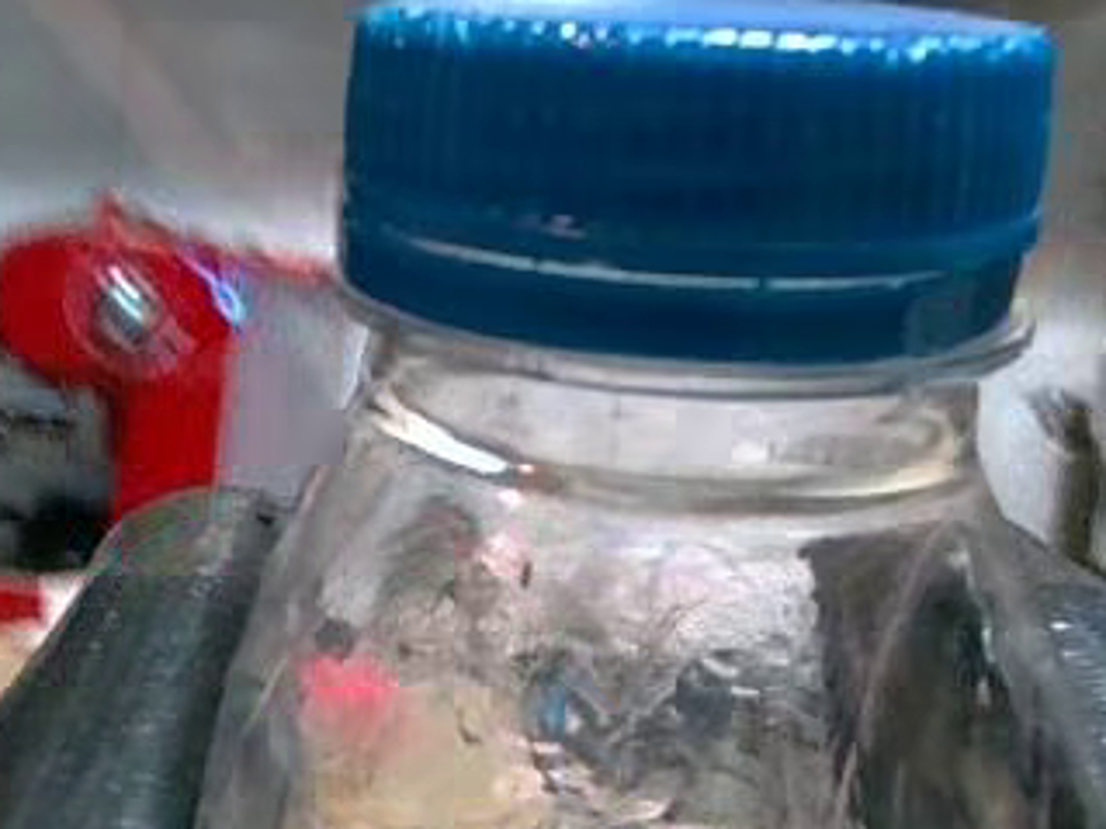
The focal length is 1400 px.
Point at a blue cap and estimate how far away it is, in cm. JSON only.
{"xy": [698, 168], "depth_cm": 6.0}
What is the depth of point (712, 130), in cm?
6.0
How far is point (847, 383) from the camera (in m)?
0.066
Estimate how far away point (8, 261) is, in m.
0.888
